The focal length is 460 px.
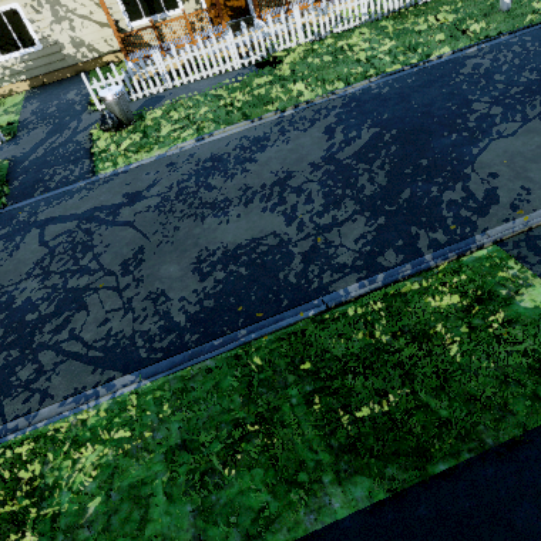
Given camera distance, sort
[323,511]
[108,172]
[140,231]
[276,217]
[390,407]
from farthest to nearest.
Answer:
[108,172], [140,231], [276,217], [390,407], [323,511]

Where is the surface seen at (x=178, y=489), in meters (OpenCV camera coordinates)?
(-0.99, 2.42, 4.96)

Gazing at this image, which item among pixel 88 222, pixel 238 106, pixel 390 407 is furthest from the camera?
pixel 238 106

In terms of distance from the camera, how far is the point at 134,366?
6.67 m

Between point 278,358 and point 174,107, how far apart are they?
32.4 feet

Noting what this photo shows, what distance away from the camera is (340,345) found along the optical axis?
5892 millimetres

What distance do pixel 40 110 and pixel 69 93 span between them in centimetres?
121

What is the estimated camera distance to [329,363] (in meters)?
5.73

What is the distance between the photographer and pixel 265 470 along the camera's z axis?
15.8ft

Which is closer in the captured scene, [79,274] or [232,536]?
[232,536]

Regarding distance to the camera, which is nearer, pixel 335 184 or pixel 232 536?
pixel 232 536

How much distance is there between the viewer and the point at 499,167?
26.4 feet

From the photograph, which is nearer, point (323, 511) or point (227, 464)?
point (323, 511)

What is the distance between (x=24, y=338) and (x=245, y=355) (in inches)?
153

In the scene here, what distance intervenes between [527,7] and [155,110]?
11048mm

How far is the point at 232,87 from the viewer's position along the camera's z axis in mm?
13494

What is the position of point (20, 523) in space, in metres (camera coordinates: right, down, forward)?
(-2.75, 2.83, 5.16)

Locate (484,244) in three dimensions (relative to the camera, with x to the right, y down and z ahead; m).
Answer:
(3.25, -0.38, 6.65)

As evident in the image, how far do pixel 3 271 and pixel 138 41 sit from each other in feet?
31.2

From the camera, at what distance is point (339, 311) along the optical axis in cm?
636

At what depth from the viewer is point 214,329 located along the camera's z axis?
681 centimetres

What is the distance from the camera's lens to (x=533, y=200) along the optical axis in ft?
23.6

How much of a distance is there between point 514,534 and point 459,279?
339 cm
